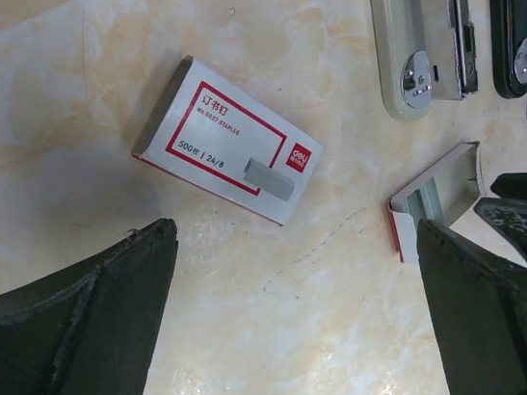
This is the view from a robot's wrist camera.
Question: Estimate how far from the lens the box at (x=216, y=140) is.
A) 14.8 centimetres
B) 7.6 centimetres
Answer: A

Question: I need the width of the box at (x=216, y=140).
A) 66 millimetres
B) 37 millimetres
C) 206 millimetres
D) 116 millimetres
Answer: B

